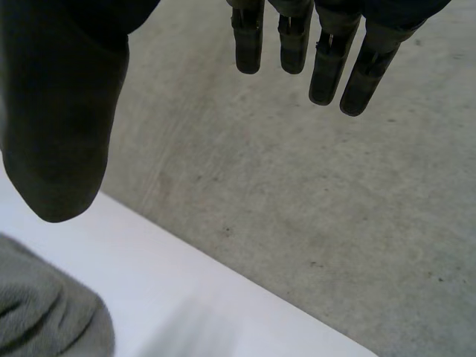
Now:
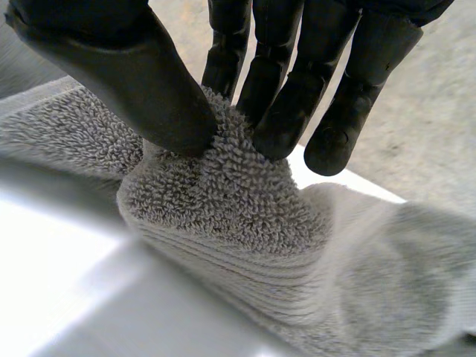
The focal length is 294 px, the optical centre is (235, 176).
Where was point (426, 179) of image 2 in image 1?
[251, 255]
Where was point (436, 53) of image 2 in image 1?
[250, 160]
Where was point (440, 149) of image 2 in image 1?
[258, 232]
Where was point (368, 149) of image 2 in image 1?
[208, 230]
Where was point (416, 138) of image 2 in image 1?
[242, 223]
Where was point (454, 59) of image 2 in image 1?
[262, 166]
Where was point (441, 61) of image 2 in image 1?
[254, 166]
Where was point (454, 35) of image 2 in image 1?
[261, 149]
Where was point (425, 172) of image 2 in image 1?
[249, 249]
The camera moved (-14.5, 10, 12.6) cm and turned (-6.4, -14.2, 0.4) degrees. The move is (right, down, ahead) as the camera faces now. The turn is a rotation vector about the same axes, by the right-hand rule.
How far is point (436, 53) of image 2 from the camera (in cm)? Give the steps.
Match in image 1: (250, 160)
Lens distortion: small
With the camera's turn undone = (250, 160) rotated by (6.4, 14.2, -0.4) degrees = (326, 125)
Disparity in x = 326 - 436 = -110 px
Pixels from centre = 326 - 235 = 91 px
Depth = (focal length * move right - pixels from centre * move ahead) / disparity = (294 * (-14.5) - 91 * 12.6) / (-110) = (-4263 - 1146.6) / (-110) = -5409.6 / (-110) = 49.2 cm
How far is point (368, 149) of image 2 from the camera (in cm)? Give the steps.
Match in image 1: (208, 230)
Lens distortion: small
With the camera's turn undone = (208, 230) rotated by (6.4, 14.2, -0.4) degrees = (282, 197)
Disparity in x = 282 - 368 = -86 px
Pixels from centre = 282 - 235 = 47 px
Depth = (focal length * move right - pixels from centre * move ahead) / disparity = (294 * (-14.5) - 47 * 12.6) / (-86) = (-4263 - 592.2) / (-86) = -4855.2 / (-86) = 56.5 cm
